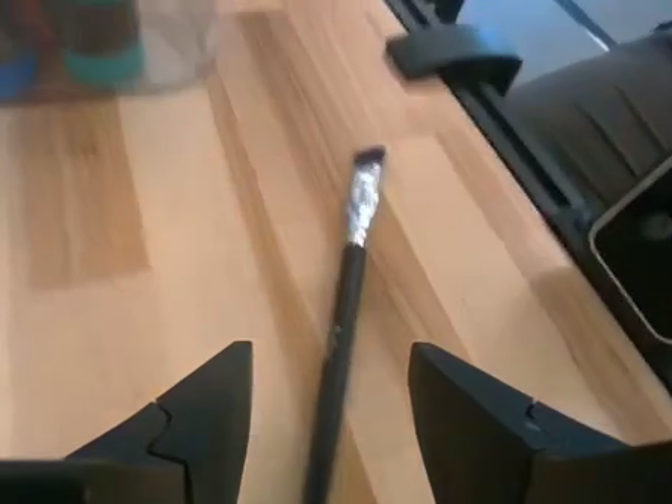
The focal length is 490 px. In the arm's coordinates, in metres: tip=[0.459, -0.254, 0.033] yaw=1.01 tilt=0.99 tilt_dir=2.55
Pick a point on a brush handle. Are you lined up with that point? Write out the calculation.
Brush handle: at (334, 379)
Where the gripper would land if lowered straight down: (317, 415)
Error right in the image ≈ 0.005 m
Error up in the image ≈ 0.010 m
Image right, in the arm's axes = (cos(yaw), sin(yaw)) = (cos(1.01), sin(1.01)) = (0.532, 0.847)
Image up, in the arm's axes = (-sin(yaw), cos(yaw)) = (-0.847, 0.532)
Move = error right × image right + error up × image up = 0.005 × (0.532, 0.847) + 0.010 × (-0.847, 0.532) = (-0.006, 0.010) m
New position = tip + move = (0.459, -0.254) + (-0.006, 0.010) = (0.453, -0.244) m
Length of the move = √((-0.006)² + 0.010²) = 0.012 m
Lined up (within 0.02 m)? 0.012 < 0.02, so yes
